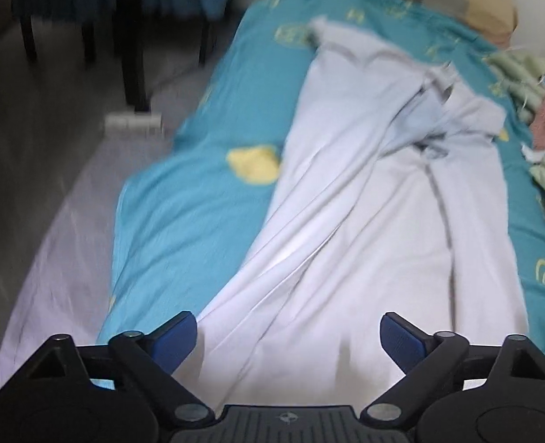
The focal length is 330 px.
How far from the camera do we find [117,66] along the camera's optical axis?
0.973 meters

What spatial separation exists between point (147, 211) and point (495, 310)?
364mm

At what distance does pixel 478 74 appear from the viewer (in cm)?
61.3

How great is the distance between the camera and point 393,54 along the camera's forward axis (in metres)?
0.448

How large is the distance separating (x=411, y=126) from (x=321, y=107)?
4.62 inches

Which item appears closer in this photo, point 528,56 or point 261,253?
point 261,253

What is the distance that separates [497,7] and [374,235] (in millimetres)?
1108

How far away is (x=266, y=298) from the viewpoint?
24.6 centimetres

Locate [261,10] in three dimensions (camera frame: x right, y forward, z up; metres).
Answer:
(-0.027, 0.559, 0.420)

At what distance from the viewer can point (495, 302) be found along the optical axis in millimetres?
268

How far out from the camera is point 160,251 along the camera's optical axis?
276 millimetres

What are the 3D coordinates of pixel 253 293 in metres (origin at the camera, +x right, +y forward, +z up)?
(-0.015, 0.243, -0.054)

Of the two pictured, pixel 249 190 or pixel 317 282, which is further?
pixel 249 190

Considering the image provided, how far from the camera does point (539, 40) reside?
91.5 centimetres

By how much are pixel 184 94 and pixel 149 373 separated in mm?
1007

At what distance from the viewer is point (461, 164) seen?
1.196ft

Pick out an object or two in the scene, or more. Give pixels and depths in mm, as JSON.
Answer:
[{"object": "power strip", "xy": [134, 123], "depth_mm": 803}, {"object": "teal bed sheet", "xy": [180, 217], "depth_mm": 291}, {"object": "pale grey-white garment", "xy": [357, 213], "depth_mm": 299}]

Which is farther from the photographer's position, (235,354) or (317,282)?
(317,282)
